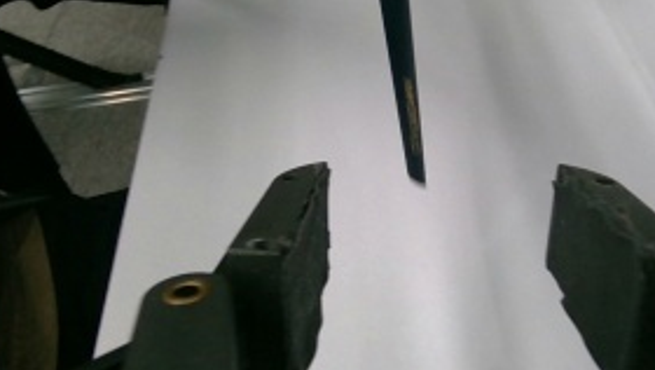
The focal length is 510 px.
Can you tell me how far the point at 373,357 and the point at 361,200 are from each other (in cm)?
6.9

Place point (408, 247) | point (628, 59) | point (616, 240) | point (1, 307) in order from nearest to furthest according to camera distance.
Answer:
point (616, 240) < point (408, 247) < point (628, 59) < point (1, 307)

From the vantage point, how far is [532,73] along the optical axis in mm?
248

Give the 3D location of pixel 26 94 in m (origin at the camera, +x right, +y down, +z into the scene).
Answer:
(-0.711, -0.217, 1.296)

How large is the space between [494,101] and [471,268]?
9.0 cm

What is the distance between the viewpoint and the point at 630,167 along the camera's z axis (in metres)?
0.207

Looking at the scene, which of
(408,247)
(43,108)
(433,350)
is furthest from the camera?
(43,108)

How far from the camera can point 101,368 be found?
0.075 m

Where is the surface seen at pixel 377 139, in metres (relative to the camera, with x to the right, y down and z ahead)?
(0.025, -0.022, 0.244)

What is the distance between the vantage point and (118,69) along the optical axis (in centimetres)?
130.1

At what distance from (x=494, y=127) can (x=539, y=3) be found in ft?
0.322

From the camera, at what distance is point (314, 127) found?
25.6 cm

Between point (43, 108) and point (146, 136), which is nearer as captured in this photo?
point (146, 136)

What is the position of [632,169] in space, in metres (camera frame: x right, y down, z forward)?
(0.133, -0.006, 0.206)

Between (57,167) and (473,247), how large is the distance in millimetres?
450

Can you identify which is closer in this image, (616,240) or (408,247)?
(616,240)

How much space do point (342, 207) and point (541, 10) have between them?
0.540 feet

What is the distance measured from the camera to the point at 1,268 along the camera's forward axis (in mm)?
343

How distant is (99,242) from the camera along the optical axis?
37.6 centimetres

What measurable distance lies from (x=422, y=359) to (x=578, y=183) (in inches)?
4.56

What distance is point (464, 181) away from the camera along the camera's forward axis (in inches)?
8.70

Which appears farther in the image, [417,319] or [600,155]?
[600,155]

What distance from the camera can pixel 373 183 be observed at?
0.756 ft
